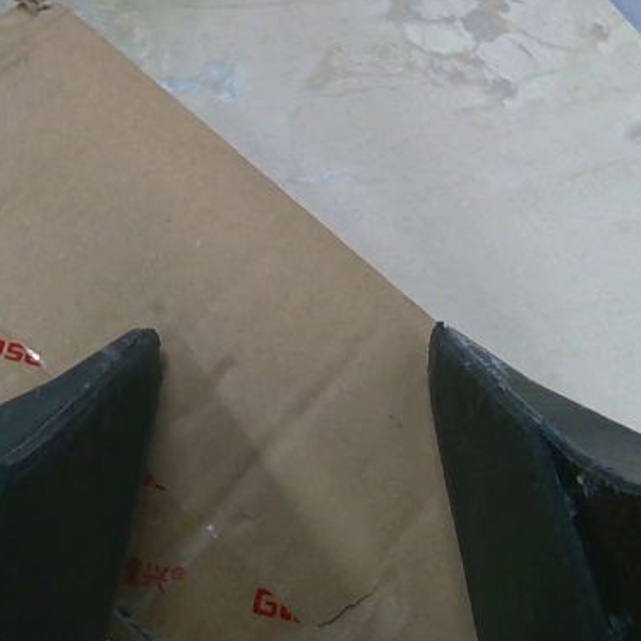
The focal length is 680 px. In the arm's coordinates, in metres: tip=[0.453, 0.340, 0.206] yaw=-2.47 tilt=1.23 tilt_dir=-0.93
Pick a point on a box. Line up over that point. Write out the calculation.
Box: at (33, 208)
Spot straight below the gripper: (286, 342)
Offset right in the image ≈ -0.060 m
Offset up in the image ≈ 0.029 m
Image right, in the arm's axes = (cos(yaw), sin(yaw)) = (cos(-2.47), sin(-2.47)) = (-0.783, -0.622)
Image up, in the arm's axes = (-sin(yaw), cos(yaw)) = (0.622, -0.783)
Move = offset right × image right + offset up × image up = -0.060 × (-0.783, -0.622) + 0.029 × (0.622, -0.783) = (0.065, 0.015) m
Target = tip + move = (0.453, 0.340) + (0.065, 0.015) = (0.518, 0.355) m
Distance to move = √(0.065² + 0.015²) = 0.067 m
Lined up before moving (within 0.02 m)? 0.067 ≥ 0.02, so no
